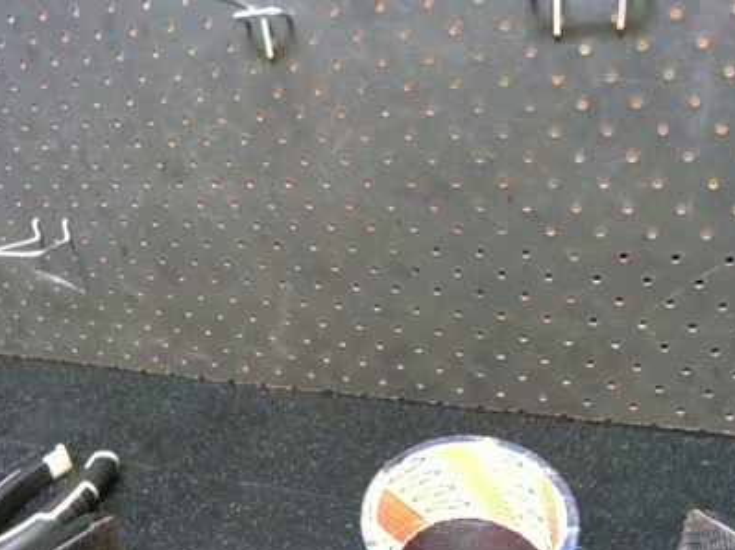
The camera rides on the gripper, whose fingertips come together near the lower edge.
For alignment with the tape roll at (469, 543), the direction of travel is right.
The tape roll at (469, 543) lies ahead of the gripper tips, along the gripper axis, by 141 mm.
